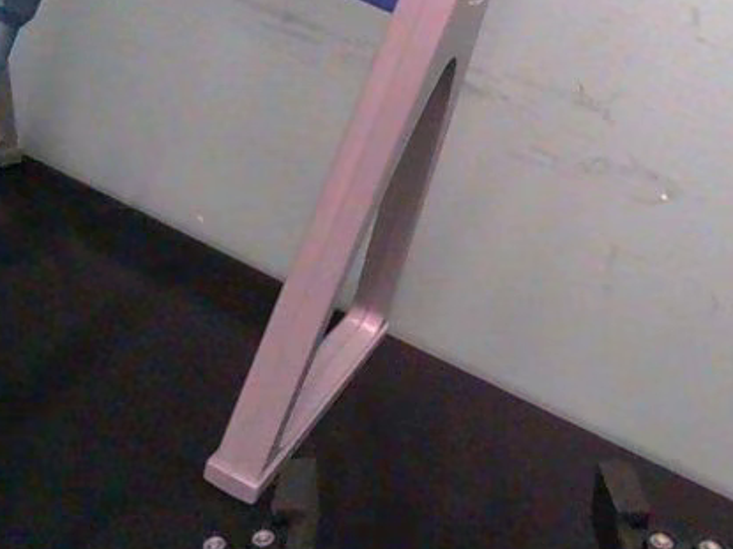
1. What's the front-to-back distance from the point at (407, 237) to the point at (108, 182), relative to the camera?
10.3 centimeters farther.
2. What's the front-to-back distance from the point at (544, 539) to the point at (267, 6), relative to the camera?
7.6 centimeters farther.
